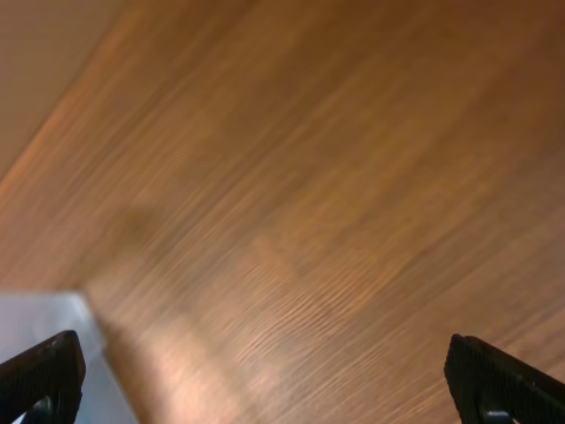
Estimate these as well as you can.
What's the camera depth reading for pixel (320, 292)? Answer in a sentence.
Its depth is about 30.5 cm.
Give me the depth of pixel (236, 315). Tell me briefly.
32.9 cm.
Which is at a greater distance from the camera, pixel (58, 117) or pixel (513, 377)? Answer in a sentence.
My answer is pixel (58, 117).
Which is nearest the camera out of pixel (186, 104) and pixel (359, 107)? Answer in a sentence.
Pixel (359, 107) is closer.
Pixel (459, 322) — depth? Tell me briefly.
Approximately 26.9 cm.
